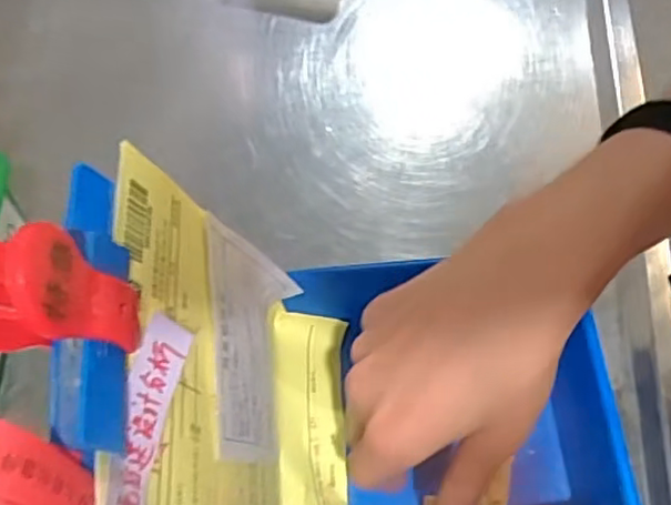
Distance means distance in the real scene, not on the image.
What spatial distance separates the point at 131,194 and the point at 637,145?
205 millimetres

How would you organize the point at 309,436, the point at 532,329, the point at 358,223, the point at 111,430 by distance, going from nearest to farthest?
the point at 111,430 < the point at 532,329 < the point at 309,436 < the point at 358,223

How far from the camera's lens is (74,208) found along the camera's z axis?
23.8 cm

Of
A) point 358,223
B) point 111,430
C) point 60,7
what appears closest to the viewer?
point 111,430

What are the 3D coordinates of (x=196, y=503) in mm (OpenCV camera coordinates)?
(-49, 89, 252)

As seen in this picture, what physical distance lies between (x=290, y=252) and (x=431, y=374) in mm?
189

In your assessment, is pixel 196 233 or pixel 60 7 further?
pixel 60 7

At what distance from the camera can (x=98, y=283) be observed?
0.709 ft

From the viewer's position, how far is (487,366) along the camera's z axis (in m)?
0.276

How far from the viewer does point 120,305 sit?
0.722 feet

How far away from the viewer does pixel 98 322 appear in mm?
212

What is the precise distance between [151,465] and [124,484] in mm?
15

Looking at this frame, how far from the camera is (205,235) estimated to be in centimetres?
30.6

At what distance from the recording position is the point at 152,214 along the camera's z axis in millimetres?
272

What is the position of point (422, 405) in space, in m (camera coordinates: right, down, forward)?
(0.035, 0.062, 0.283)

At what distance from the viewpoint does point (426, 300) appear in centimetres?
29.6

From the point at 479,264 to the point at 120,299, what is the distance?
14.2cm

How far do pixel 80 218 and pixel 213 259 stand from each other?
0.261 ft

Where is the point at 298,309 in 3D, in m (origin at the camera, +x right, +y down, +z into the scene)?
(-0.020, 0.032, 0.397)

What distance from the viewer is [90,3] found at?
0.564m

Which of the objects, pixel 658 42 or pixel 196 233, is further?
pixel 658 42

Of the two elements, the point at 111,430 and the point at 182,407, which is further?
the point at 182,407
